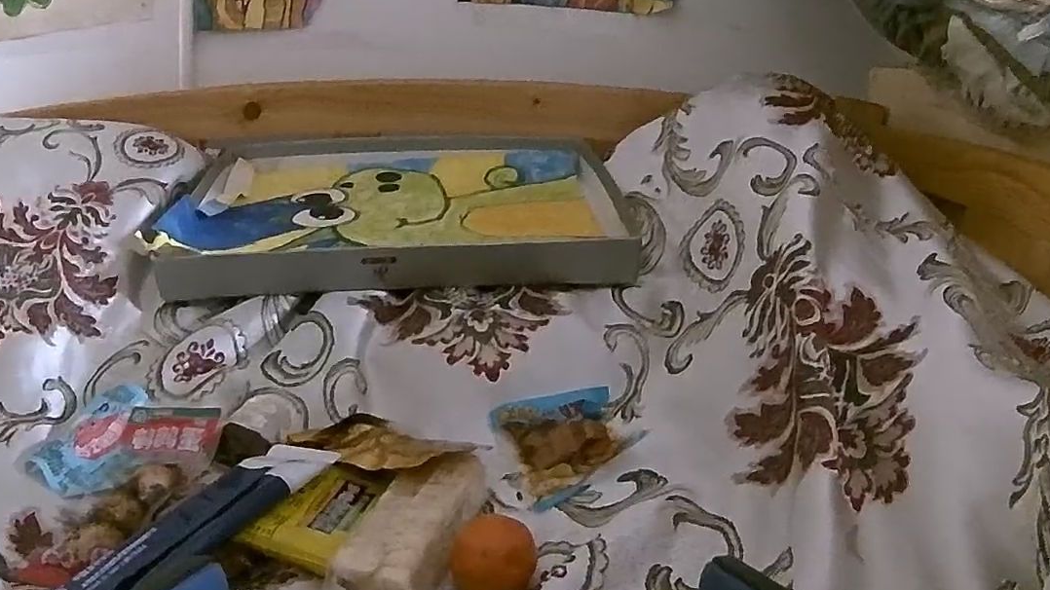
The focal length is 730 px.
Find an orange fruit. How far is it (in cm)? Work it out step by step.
Pixel: (495, 549)
Edge pixels: (452, 551), (535, 568)
Apparent size = sqrt((535 - 452)^2 + (568 - 551)^2) = 85 px
Real size: about 3.5 cm
Depth = focal length * real size / apparent size = 730 * 3.5 / 85 = 30.1 cm
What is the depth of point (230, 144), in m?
0.685
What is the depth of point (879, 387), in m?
0.313
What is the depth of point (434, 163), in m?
0.687
